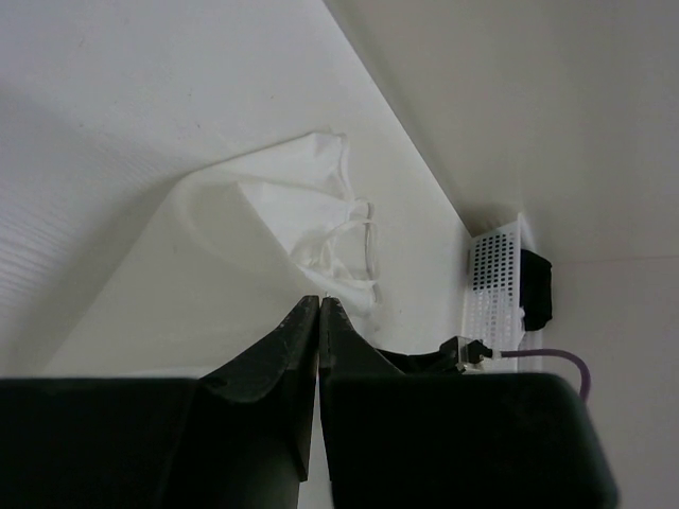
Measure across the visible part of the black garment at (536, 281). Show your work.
Real size ~ 16.4 cm
Endpoints: (536, 255), (536, 330)
Apparent size = 330 - 255 = 75 px
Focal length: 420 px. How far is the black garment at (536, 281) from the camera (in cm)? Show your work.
Distance from the camera = focal length * real size / apparent size = 420 * 16.4 / 75 = 91.8 cm
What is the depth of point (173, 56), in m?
0.304
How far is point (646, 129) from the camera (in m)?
0.565
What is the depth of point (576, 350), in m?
0.847
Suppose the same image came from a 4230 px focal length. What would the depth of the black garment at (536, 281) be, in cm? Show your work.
Distance from the camera = focal length * real size / apparent size = 4230 * 16.4 / 75 = 925.0 cm
